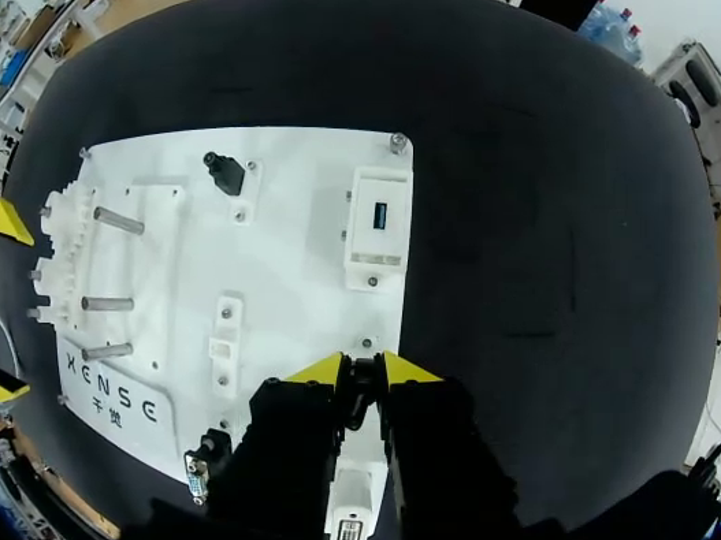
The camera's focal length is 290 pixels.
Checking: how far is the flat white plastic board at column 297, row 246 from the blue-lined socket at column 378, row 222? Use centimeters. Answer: 4.6cm
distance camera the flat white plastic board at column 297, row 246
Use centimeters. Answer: 14.7cm
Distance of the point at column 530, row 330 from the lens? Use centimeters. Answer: 14.5cm
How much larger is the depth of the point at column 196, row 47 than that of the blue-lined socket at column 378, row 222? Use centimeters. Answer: 4.8cm
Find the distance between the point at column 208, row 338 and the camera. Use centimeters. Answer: 14.5cm
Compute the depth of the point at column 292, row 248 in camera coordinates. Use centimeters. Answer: 14.7cm
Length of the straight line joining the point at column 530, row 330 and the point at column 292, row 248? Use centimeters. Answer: 14.1cm
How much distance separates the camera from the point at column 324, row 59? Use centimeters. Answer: 16.6cm
